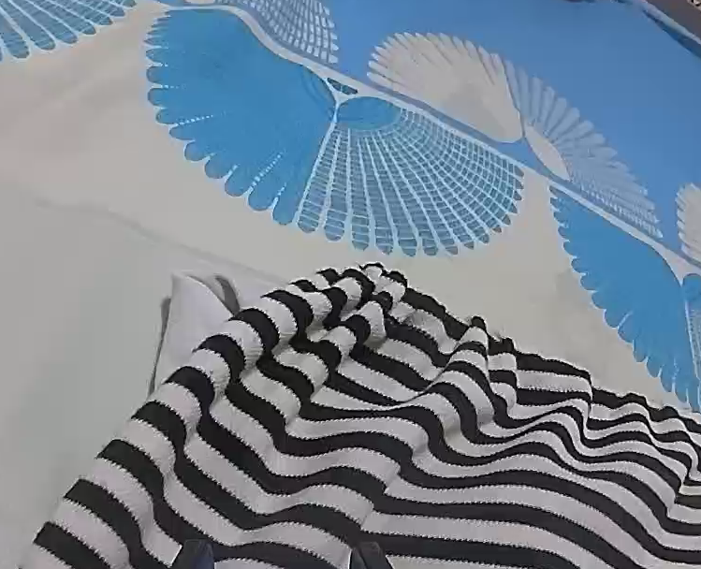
> Estimate the distance from the camera to point (207, 217). Report lengths in millimeters.
301 mm
> How far is point (676, 179) from where the picture was taken? Report lengths in millimeters.
587 mm
> In this photo, does point (240, 91) lie less than 540 mm from the point the shot was taken from? (Y/N)
Y
> Range to point (577, 266)? Report lengths in millimeters.
422 mm
> From the camera's point of view, is point (494, 246) more than 210 mm away? (Y/N)
Y
> Taking 680 mm as the threshold, is point (210, 91) beyond it from the camera? (Y/N)
N
